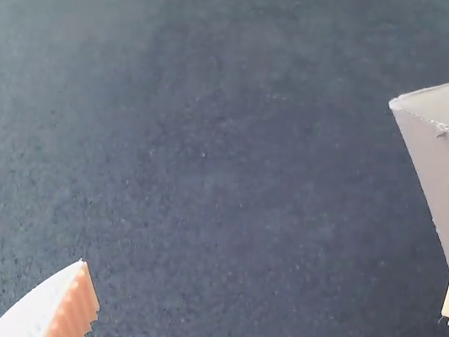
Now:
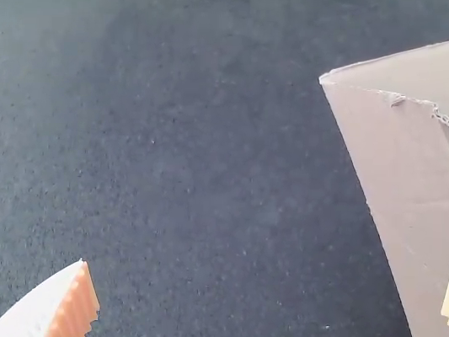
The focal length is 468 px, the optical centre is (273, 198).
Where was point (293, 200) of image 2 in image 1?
[345, 217]
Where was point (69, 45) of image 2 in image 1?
[113, 54]
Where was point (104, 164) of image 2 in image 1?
[153, 176]
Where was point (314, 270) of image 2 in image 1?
[366, 285]
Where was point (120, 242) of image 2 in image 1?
[170, 254]
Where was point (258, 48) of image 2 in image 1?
[307, 65]
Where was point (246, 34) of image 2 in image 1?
[295, 51]
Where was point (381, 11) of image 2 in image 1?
[424, 32]
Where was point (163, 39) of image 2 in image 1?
[210, 52]
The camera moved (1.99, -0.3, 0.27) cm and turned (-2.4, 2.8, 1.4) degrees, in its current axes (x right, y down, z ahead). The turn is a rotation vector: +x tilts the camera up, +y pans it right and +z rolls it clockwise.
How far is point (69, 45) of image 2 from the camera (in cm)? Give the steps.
Same point in image 1: (113, 54)
Lens distortion: too large to triangulate
Estimated depth ~ 37.5 cm
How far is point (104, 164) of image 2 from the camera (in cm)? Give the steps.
Same point in image 1: (153, 176)
Lens distortion: too large to triangulate
Estimated depth ~ 31.6 cm
